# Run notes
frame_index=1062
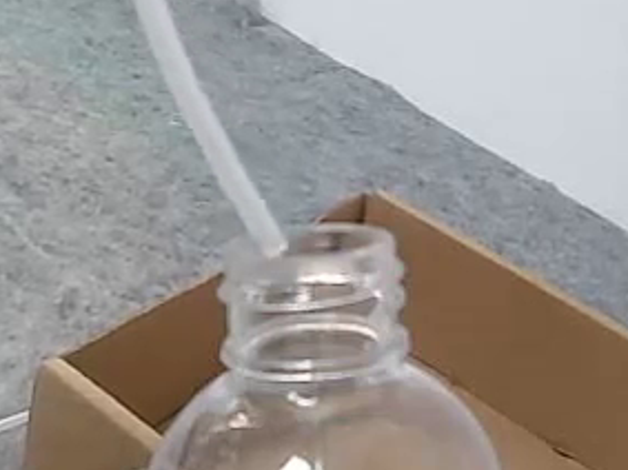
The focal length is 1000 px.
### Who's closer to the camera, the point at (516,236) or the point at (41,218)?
the point at (41,218)

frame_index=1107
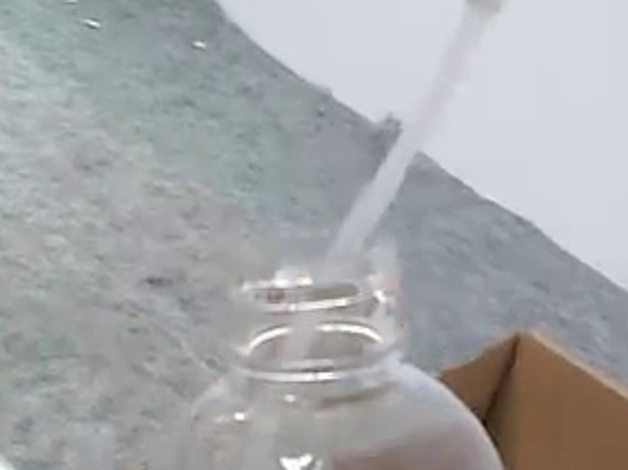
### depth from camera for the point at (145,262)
42.2 cm

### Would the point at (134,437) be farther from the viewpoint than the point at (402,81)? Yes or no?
no

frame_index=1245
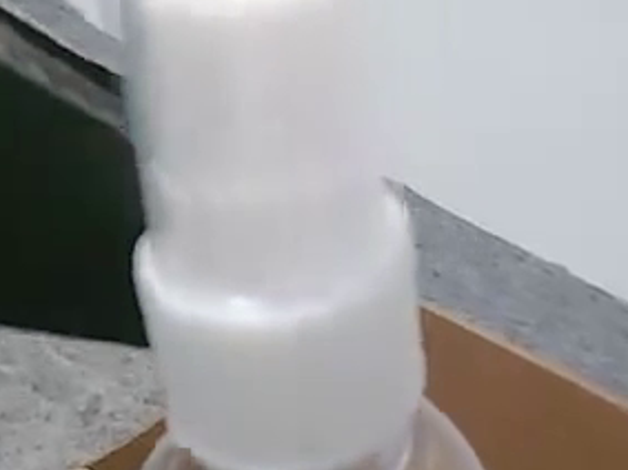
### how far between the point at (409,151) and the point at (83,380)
26.3 cm

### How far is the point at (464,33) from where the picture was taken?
52.6 cm

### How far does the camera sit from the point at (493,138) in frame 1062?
52.6 cm

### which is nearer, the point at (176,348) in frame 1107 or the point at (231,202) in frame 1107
the point at (176,348) in frame 1107

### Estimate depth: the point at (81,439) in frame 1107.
32.0 cm

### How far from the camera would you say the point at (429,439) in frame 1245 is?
11.1 cm

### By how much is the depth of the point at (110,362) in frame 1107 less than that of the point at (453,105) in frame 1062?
17.8 cm

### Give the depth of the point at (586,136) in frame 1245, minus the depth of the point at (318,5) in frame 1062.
-7.8 cm

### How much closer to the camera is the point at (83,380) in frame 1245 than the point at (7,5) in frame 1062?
16.3 cm

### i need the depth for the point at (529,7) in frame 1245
50.2 cm

